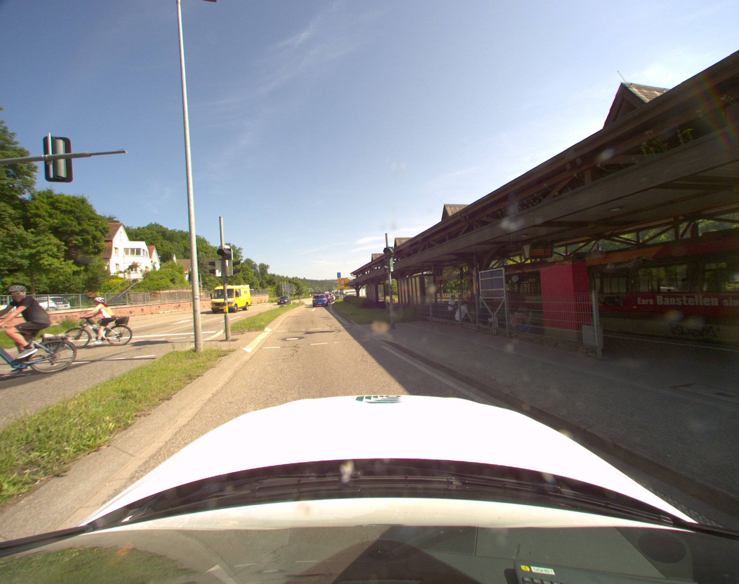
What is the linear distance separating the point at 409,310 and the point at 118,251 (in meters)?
50.1

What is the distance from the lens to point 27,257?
18.1m

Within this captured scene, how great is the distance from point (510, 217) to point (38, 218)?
142 ft

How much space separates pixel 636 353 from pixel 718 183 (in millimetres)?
3230

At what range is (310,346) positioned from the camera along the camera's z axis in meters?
8.06

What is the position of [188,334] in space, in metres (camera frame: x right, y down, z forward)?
(-8.17, 1.91, 12.16)

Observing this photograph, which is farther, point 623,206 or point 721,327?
point 721,327

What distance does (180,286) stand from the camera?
43.6 m

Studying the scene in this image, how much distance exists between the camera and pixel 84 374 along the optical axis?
19.1 feet

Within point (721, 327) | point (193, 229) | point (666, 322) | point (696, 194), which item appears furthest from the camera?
point (666, 322)

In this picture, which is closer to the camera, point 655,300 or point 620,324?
point 620,324

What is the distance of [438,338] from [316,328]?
605cm

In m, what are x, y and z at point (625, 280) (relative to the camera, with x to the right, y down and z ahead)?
(13.99, -0.54, 15.40)

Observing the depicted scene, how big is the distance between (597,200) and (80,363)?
11608 millimetres

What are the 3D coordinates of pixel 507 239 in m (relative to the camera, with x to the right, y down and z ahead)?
(4.29, -1.63, 8.96)

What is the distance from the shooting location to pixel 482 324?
9.20 metres

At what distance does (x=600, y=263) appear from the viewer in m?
14.3

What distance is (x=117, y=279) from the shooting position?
3678cm

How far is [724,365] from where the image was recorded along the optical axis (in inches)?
184

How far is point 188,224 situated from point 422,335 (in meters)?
7.34

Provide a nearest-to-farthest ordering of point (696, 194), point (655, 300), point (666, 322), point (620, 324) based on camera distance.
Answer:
point (696, 194) < point (666, 322) < point (620, 324) < point (655, 300)

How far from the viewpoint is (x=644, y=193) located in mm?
4954

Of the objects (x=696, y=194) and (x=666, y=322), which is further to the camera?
(x=666, y=322)
